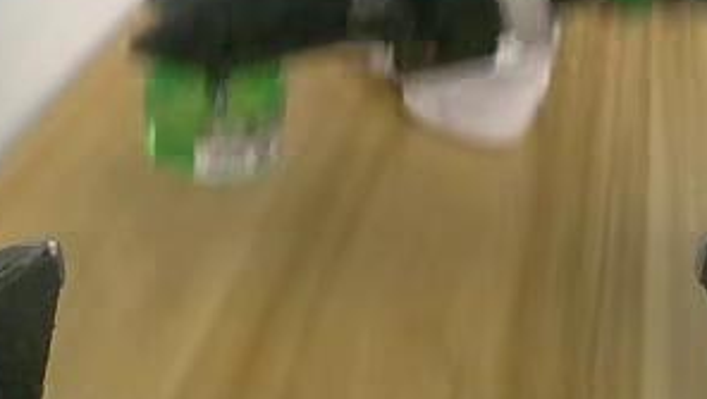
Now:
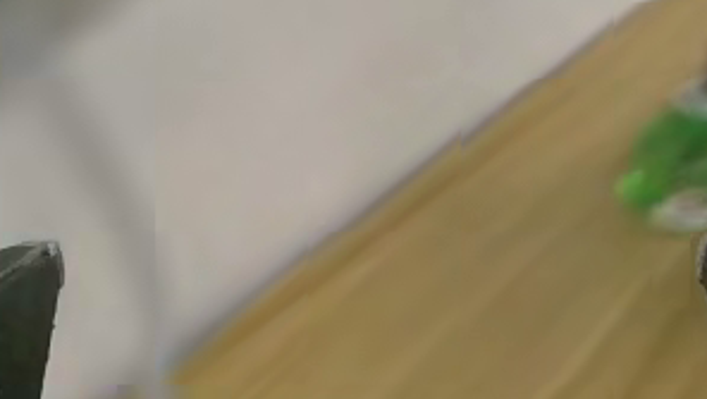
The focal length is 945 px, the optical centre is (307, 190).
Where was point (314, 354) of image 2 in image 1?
out of view
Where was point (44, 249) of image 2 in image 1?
on the gripper
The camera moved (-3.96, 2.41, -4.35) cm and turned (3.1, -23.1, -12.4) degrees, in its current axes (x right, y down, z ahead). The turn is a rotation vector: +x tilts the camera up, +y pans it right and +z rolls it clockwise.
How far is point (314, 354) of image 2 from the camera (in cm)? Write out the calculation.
Same point in image 1: out of view, so can't triangulate
Depth by eye ≈ 32.2 cm
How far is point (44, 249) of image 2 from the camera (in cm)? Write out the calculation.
Same point in image 1: it moves with the camera, so can't triangulate
Depth by eye ≈ 9.9 cm
